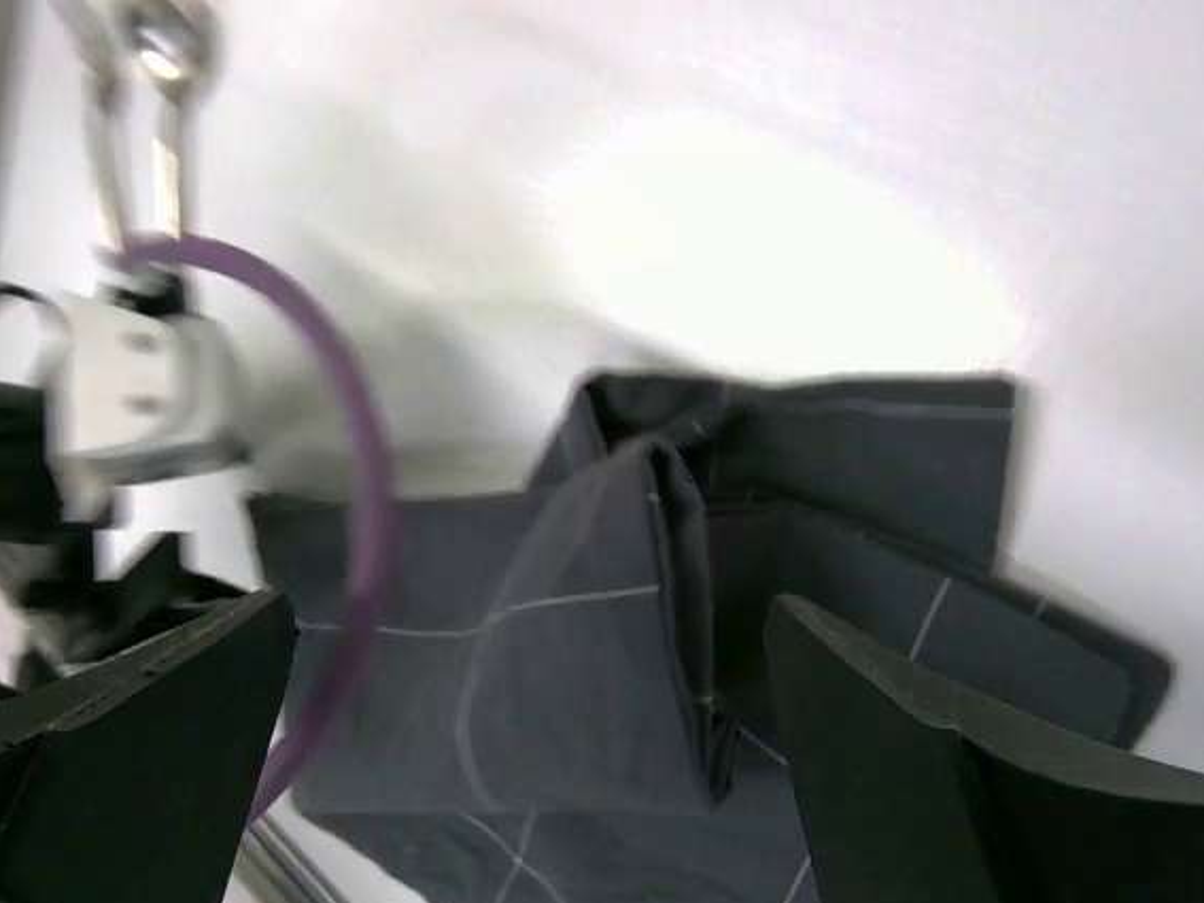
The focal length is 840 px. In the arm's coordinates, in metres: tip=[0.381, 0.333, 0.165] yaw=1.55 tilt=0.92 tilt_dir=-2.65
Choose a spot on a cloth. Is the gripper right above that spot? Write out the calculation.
Cloth: at (555, 759)
Going straight down, the gripper lands at: (703, 553)
Offset right in the picture ≈ -0.039 m
Offset up in the picture ≈ -0.061 m
Picture right, in the arm's axes = (cos(yaw), sin(yaw)) = (cos(1.55), sin(1.55)) = (0.021, 1.000)
Picture up, in the arm's axes = (-sin(yaw), cos(yaw)) = (-1.000, 0.021)
Move = offset right · picture right + offset up · picture up = -0.039 · (0.021, 1.000) + (-0.061) · (-1.000, 0.021) = (0.060, -0.040) m
Goal = tip + move = (0.381, 0.333) + (0.060, -0.040) = (0.441, 0.293) m
Distance to move = √(0.060² + (-0.040)²) = 0.072 m
Lined up (within 0.02 m)? 0.072 ≥ 0.02, so no
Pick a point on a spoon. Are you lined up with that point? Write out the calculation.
Spoon: at (168, 32)
Going straight down, the gripper lands at: (703, 553)
Offset right in the picture ≈ -0.296 m
Offset up in the picture ≈ 0.216 m
Picture right, in the arm's axes = (cos(yaw), sin(yaw)) = (cos(1.55), sin(1.55)) = (0.021, 1.000)
Picture up, in the arm's axes = (-sin(yaw), cos(yaw)) = (-1.000, 0.021)
Move = offset right · picture right + offset up · picture up = -0.296 · (0.021, 1.000) + 0.216 · (-1.000, 0.021) = (-0.222, -0.291) m
Goal = tip + move = (0.381, 0.333) + (-0.222, -0.291) = (0.159, 0.042) m
Distance to move = √((-0.222)² + (-0.291)²) = 0.366 m
Lined up (within 0.02 m)? 0.366 ≥ 0.02, so no
